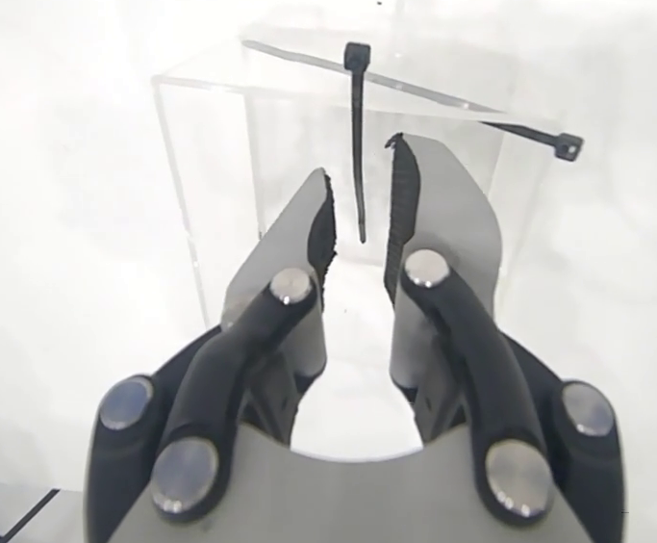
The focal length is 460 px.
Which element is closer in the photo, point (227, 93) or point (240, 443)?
point (240, 443)

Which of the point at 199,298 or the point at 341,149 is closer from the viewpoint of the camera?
the point at 341,149

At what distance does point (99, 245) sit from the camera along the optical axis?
0.212 m

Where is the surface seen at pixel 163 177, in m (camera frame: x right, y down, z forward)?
(-0.064, -0.039, 0.173)

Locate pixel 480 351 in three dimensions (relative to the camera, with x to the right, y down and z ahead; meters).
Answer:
(0.024, 0.011, 0.067)

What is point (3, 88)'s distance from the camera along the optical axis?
158mm

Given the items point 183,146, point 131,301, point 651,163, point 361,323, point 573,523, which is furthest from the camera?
point 131,301

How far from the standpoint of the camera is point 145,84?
0.143 meters

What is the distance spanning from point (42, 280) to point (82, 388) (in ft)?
0.338

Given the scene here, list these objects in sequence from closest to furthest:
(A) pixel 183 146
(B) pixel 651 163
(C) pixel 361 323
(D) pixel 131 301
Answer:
(B) pixel 651 163 < (A) pixel 183 146 < (C) pixel 361 323 < (D) pixel 131 301

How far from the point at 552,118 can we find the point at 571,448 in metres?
0.095

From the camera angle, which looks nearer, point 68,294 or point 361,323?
point 361,323

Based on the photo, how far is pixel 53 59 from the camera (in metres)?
0.144

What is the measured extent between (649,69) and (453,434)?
11.0 cm

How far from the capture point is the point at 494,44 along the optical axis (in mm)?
108

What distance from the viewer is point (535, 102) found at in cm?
11.7

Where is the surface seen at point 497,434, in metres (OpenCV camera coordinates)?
(0.025, 0.022, 0.066)

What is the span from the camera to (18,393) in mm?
344

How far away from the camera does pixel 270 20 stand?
0.384 ft

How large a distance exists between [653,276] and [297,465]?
0.149 m

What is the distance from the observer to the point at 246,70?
130 millimetres

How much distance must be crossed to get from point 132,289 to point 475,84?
19.0 centimetres

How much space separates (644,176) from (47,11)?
19.8 centimetres
